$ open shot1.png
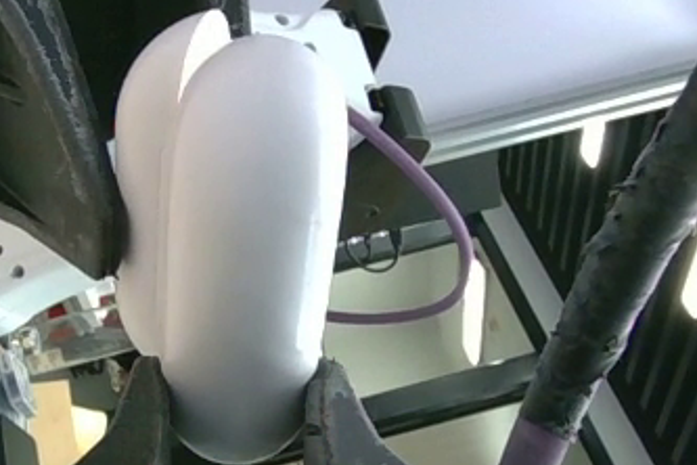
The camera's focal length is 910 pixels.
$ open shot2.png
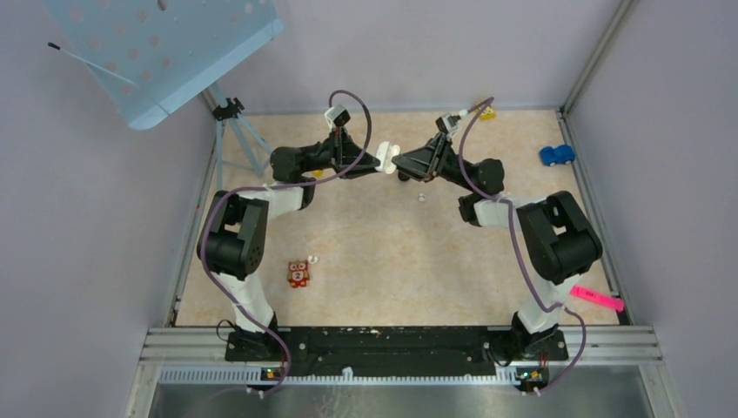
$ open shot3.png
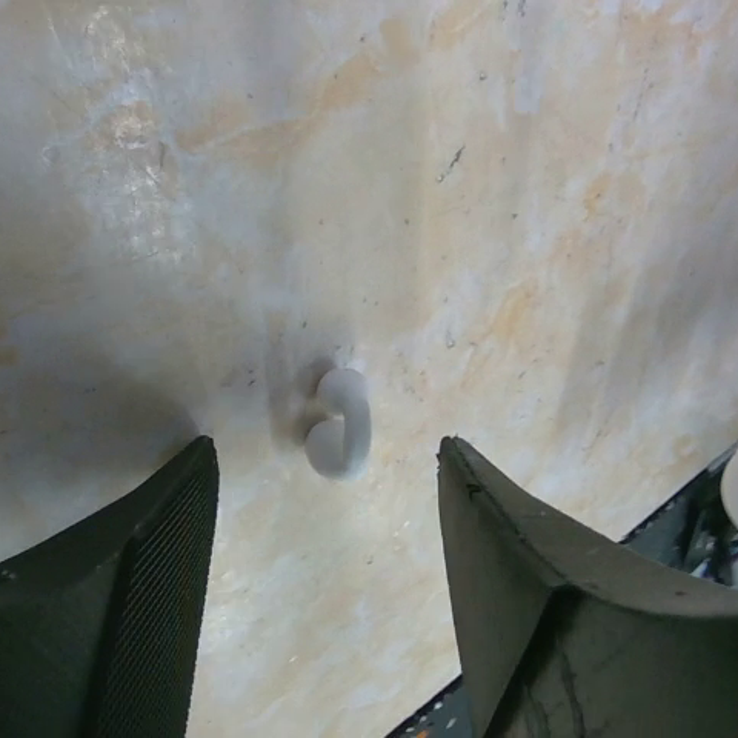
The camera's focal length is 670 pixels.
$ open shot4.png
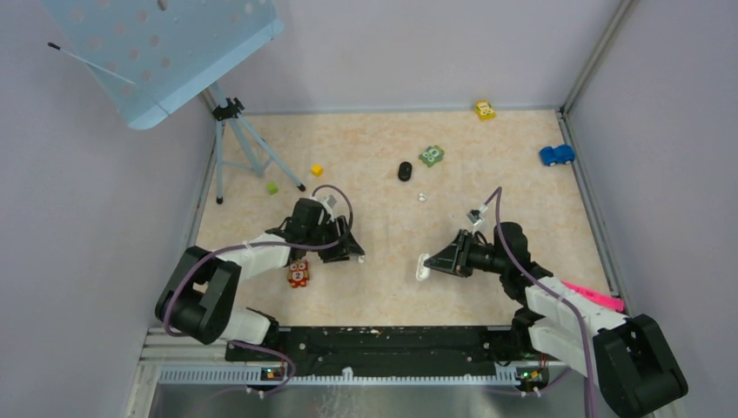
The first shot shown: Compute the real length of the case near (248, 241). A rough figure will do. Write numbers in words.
Six centimetres

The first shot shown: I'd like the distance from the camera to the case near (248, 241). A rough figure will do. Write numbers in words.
Twelve centimetres

